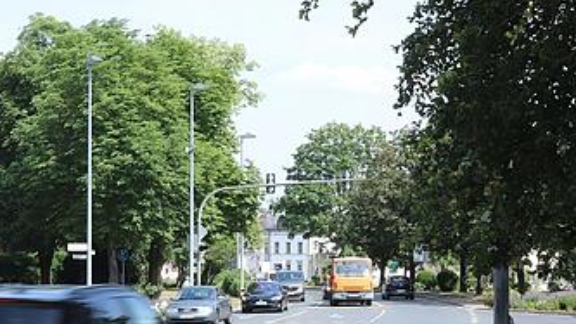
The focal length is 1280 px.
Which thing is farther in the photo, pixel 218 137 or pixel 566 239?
pixel 218 137

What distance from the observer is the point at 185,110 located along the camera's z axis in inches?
2564

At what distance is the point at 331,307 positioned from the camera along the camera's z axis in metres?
69.9

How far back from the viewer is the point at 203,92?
67.8 meters

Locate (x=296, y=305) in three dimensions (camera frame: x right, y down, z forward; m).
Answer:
(0.52, 8.52, 76.19)

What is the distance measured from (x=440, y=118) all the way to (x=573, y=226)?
1.91 m

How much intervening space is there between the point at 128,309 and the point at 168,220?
49.3 metres

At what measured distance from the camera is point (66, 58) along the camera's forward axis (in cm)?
6254

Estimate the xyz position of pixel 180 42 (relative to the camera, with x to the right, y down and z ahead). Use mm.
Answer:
(-5756, -6414, 69068)

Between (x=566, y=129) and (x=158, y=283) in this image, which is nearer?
(x=566, y=129)

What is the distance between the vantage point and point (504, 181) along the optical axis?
11.3 meters

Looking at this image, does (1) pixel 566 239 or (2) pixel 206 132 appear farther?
(2) pixel 206 132

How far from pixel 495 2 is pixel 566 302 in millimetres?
48316

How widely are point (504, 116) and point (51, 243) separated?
60420 millimetres

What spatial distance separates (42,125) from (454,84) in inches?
2076

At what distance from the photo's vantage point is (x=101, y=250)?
64.9 metres

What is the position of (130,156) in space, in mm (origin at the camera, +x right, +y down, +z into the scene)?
(-7145, -237, 58433)

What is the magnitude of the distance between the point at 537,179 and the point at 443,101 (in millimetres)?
1217

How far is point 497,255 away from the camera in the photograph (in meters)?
12.4

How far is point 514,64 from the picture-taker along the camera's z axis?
1043cm

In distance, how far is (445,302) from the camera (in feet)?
249
